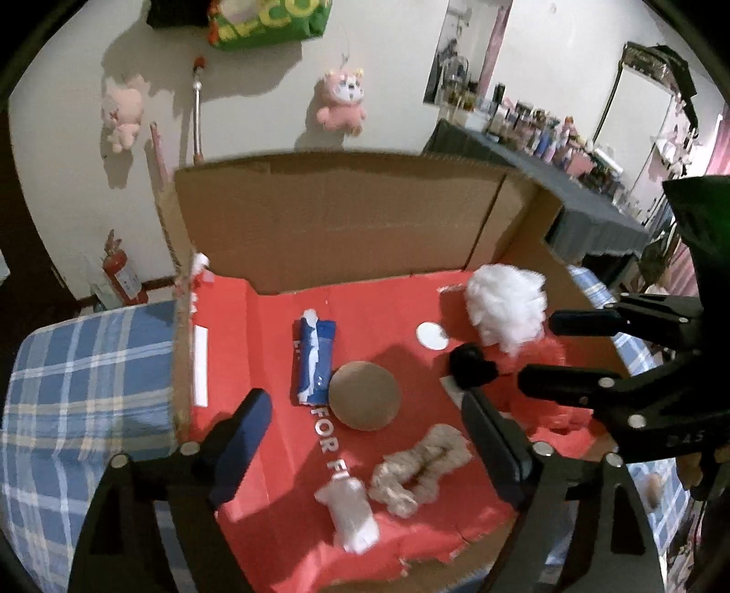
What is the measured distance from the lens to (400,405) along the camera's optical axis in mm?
211

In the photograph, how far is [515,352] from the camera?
241 mm

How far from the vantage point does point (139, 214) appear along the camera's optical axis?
2.603ft

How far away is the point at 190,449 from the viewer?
0.226 ft

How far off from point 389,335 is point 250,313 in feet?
0.41

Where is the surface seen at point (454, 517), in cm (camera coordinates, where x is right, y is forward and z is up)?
(6.4, 15.8, -14.6)

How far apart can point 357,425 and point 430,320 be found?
131 millimetres

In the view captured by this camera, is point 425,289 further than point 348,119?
No

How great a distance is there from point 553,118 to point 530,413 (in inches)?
55.59

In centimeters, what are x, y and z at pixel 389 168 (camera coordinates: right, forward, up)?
(1.8, 19.4, 11.4)

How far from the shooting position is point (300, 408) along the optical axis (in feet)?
0.65

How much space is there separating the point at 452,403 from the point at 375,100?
3.428ft

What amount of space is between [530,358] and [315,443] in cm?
18.2

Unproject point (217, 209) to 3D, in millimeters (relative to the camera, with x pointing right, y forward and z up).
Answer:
(-106, 170, 77)

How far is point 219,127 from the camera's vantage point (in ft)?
2.29

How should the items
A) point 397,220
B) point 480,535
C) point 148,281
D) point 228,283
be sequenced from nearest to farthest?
point 480,535 < point 228,283 < point 397,220 < point 148,281

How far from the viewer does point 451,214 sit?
0.823 ft

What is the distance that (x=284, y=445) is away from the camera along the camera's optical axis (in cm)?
17.7

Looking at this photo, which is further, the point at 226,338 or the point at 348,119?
the point at 348,119

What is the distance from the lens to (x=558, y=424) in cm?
18.6

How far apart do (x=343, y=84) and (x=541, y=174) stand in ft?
2.33

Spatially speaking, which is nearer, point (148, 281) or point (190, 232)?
point (190, 232)

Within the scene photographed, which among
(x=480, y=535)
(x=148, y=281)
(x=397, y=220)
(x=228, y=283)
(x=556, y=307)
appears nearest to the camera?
(x=480, y=535)
